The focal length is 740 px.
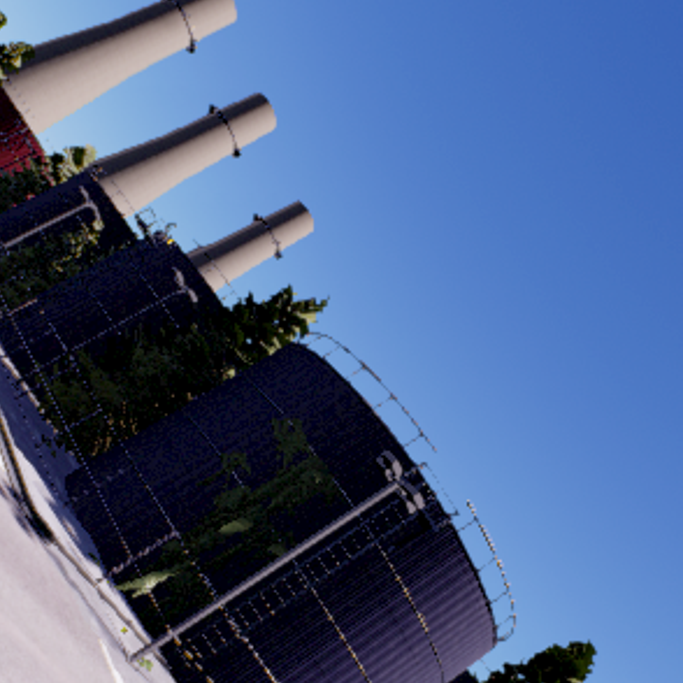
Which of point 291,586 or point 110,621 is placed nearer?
point 110,621

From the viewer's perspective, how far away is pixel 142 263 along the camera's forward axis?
4938 centimetres

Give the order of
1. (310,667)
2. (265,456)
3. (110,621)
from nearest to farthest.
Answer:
(110,621) < (310,667) < (265,456)

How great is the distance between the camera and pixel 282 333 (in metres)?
41.9

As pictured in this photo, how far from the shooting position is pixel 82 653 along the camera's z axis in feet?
56.7

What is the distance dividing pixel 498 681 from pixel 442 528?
15.6m

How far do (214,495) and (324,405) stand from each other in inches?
231

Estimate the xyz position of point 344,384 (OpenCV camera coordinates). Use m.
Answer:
(0.18, 2.07, 31.74)

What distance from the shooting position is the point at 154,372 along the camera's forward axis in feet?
128

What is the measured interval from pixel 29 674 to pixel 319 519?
16.1 meters

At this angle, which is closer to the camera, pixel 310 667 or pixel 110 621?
pixel 110 621

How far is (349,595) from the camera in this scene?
27765 mm

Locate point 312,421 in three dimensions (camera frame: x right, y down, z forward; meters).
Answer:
(-1.17, 3.53, 30.69)

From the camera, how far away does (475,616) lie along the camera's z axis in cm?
3017

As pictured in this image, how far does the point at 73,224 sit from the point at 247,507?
43501 millimetres

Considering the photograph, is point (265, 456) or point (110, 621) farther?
point (265, 456)

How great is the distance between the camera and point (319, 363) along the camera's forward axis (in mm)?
33248

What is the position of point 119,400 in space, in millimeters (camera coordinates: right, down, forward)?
(-11465, 3425, 39313)

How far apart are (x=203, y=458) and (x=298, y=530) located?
5.19 meters

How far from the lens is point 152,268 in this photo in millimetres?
48999

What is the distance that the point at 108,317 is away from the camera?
4681cm

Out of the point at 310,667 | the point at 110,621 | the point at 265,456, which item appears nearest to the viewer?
the point at 110,621

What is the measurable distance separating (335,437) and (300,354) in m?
5.77
